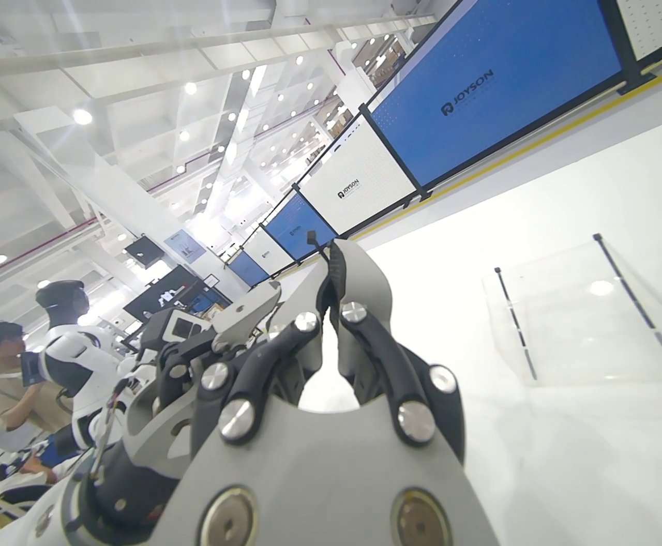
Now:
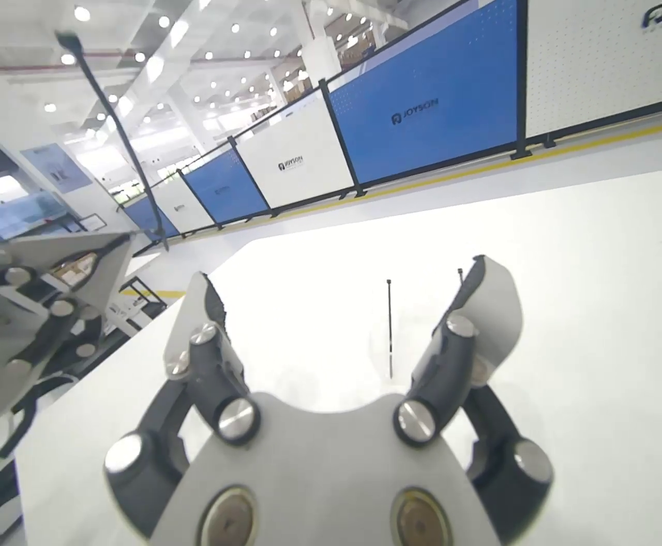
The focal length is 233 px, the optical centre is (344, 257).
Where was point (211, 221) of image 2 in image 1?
[291, 259]
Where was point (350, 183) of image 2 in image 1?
[412, 188]
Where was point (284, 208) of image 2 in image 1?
[351, 231]
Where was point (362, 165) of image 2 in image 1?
[420, 167]
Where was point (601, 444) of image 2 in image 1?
out of view
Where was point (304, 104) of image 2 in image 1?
[349, 133]
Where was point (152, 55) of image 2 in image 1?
[228, 144]
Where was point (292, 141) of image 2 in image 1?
[345, 169]
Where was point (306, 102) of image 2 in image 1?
[351, 131]
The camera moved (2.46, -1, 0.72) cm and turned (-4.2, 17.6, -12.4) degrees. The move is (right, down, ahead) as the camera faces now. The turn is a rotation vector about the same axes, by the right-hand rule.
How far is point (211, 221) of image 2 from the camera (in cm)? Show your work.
In image 1: (291, 259)
Lens distortion: small
Without the rotation = (291, 259) rotated by (4.2, -17.6, 12.4) degrees = (210, 220)
Parallax in x = 210 - 211 = -1 px, too small to triangulate
Depth ≈ 340.4 cm
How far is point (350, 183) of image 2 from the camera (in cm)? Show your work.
In image 1: (412, 188)
Lens distortion: small
Without the rotation = (412, 188) rotated by (4.2, -17.6, 12.4) degrees = (354, 181)
Parallax in x = 354 - 350 = 4 px, too small to triangulate
Depth ≈ 246.7 cm
